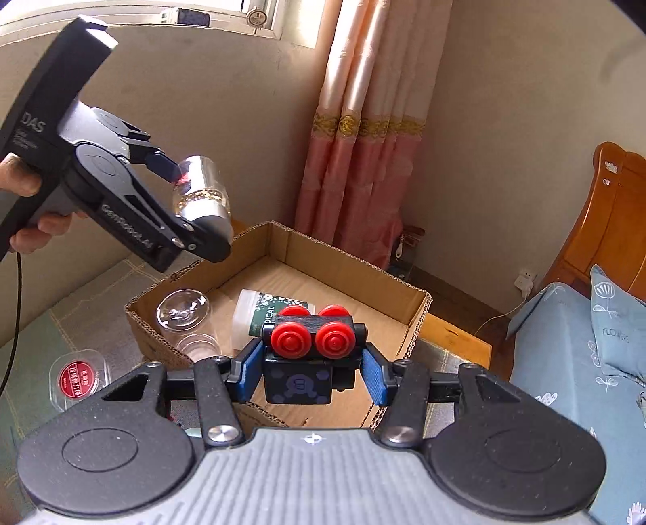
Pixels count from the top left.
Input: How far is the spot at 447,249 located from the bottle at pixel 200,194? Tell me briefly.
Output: approx 1291 millimeters
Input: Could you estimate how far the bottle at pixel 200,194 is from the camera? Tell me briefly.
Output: Close to 200 millimeters.
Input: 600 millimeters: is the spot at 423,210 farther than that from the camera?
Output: Yes
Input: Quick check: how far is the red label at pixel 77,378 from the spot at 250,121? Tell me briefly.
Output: Just about 531 millimeters.
